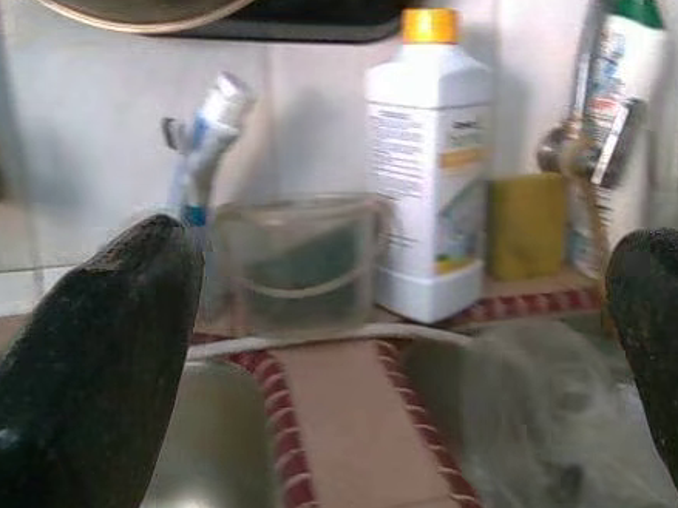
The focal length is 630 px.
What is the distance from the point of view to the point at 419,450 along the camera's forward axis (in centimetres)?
33.5

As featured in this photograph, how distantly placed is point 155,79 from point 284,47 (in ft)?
0.338

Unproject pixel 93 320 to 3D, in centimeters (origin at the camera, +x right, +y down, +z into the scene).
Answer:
(-2.6, 0.7, 6.7)

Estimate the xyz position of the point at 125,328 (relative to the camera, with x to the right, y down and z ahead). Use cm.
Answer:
(-2.4, 0.8, 7.1)

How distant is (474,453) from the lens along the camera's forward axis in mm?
433

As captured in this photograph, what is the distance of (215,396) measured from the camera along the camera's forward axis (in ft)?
1.445

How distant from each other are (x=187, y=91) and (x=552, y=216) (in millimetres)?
326

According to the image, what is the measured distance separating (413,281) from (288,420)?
5.91 inches

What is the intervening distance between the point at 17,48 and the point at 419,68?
0.288 metres

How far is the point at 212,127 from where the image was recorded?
0.411 m

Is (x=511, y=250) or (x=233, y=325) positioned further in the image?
(x=511, y=250)

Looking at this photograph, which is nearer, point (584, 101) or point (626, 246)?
point (626, 246)

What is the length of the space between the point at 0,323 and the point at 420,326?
32.6cm

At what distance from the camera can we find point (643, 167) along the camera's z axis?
0.504 metres

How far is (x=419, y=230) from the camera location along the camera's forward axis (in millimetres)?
451

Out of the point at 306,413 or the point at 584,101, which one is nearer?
the point at 306,413

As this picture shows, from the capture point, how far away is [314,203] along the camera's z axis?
0.474 metres

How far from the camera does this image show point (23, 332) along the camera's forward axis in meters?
0.067

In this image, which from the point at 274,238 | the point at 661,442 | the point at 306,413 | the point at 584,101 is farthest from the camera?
the point at 584,101

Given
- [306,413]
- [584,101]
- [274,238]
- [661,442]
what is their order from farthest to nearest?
[584,101], [274,238], [306,413], [661,442]

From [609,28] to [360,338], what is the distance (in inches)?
12.63

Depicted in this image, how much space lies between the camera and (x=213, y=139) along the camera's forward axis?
1.354 feet

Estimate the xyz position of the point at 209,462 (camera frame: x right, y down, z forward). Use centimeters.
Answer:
(-9.4, 15.0, 46.0)
